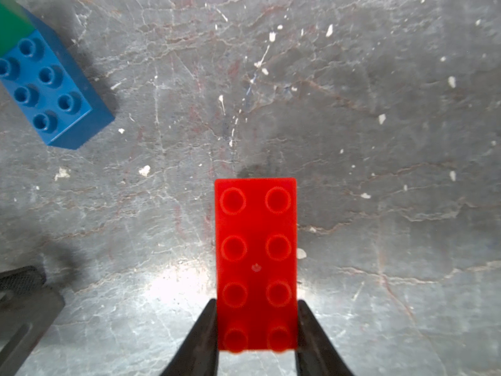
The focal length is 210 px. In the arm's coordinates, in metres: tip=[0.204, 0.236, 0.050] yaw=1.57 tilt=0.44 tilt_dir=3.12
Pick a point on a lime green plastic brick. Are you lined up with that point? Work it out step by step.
Lime green plastic brick: pixel (11, 25)
Spot straight below the gripper: (262, 308)
Gap right in the image ≈ -0.124 m
Gap up in the image ≈ 0.124 m
Image right, in the arm's axes = (cos(yaw), sin(yaw)) = (cos(1.57), sin(1.57)) = (0.001, 1.000)
Image up, in the arm's axes = (-sin(yaw), cos(yaw)) = (-1.000, 0.001)
Move = gap right × image right + gap up × image up = -0.124 × (0.001, 1.000) + 0.124 × (-1.000, 0.001) = (-0.124, -0.124) m
New position = tip + move = (0.204, 0.236) + (-0.124, -0.124) = (0.080, 0.112) m
Length of the move = √((-0.124)² + (-0.124)²) = 0.175 m
Lined up (within 0.02 m)? 0.175 ≥ 0.02, so no
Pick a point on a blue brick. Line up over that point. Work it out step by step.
Blue brick: pixel (38, 71)
Spot straight below the gripper: (262, 308)
Gap right in the image ≈ -0.119 m
Gap up in the image ≈ 0.107 m
Image right, in the arm's axes = (cos(yaw), sin(yaw)) = (cos(1.57), sin(1.57)) = (0.001, 1.000)
Image up, in the arm's axes = (-sin(yaw), cos(yaw)) = (-1.000, 0.001)
Move = gap right × image right + gap up × image up = -0.119 × (0.001, 1.000) + 0.107 × (-1.000, 0.001) = (-0.107, -0.119) m
New position = tip + move = (0.204, 0.236) + (-0.107, -0.119) = (0.097, 0.117) m
Length of the move = √((-0.107)² + (-0.119)²) = 0.160 m
Already lined up (within 0.02 m)? 0.160 ≥ 0.02, so no
